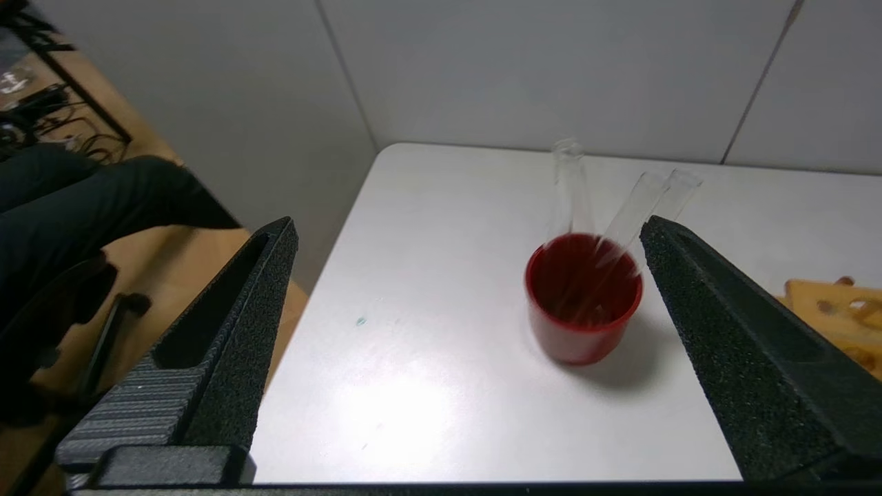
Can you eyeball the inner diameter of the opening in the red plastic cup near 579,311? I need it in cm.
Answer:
approx. 7.5 cm
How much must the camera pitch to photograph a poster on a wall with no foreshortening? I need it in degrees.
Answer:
approx. 55 degrees
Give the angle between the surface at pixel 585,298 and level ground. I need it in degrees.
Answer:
approx. 63 degrees
